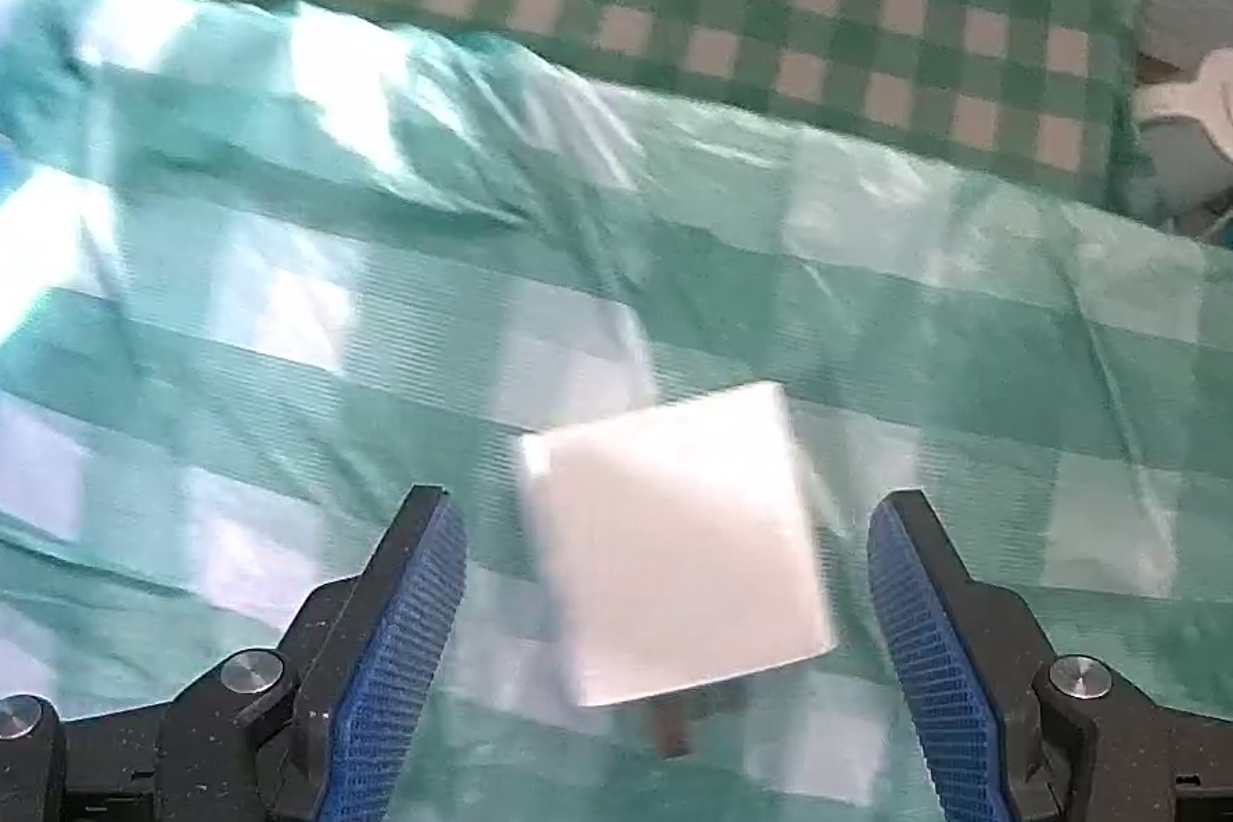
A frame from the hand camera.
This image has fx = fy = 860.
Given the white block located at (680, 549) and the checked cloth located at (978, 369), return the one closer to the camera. the white block
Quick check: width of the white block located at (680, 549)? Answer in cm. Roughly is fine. approximately 5 cm
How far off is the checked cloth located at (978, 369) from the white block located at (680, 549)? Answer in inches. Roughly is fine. approximately 3 in
